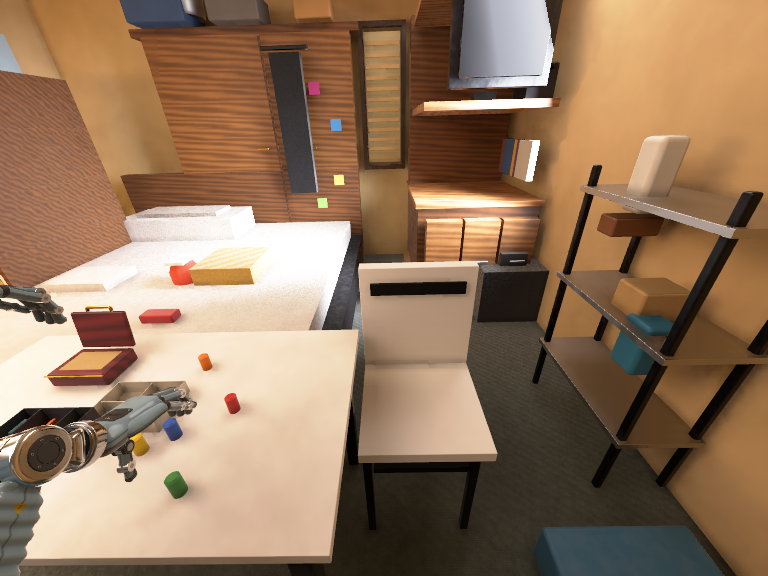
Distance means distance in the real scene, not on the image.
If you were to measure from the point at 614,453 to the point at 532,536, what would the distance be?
18.02 inches

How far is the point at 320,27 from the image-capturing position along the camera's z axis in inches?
100.38

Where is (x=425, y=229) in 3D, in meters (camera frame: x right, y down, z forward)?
(0.315, -0.444, 2.261)

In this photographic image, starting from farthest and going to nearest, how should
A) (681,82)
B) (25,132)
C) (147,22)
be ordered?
1. (147,22)
2. (25,132)
3. (681,82)

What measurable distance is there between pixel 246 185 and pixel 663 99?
3.253 meters

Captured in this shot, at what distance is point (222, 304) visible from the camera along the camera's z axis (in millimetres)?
1756

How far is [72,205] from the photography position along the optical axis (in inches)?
90.69

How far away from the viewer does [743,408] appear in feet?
3.304

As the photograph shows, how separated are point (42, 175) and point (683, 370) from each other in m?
3.910

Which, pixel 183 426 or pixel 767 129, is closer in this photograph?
pixel 183 426

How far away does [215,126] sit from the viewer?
2.904 m

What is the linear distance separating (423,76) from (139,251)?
288.8 cm

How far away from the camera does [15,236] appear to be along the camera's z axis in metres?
1.946

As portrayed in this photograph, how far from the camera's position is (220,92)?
9.095 ft

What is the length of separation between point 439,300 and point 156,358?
1.035m

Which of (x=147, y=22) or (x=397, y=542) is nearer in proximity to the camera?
(x=397, y=542)

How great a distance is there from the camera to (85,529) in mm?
593

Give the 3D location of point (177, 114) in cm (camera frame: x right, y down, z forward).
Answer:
(-198.1, -166.4, 285.7)

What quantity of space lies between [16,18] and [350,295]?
3.796 m

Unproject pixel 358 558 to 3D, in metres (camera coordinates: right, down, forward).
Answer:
(-0.095, 1.007, 1.109)

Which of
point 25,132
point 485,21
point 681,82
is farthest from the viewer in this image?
point 25,132

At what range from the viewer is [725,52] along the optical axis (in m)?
1.036

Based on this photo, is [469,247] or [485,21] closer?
[485,21]
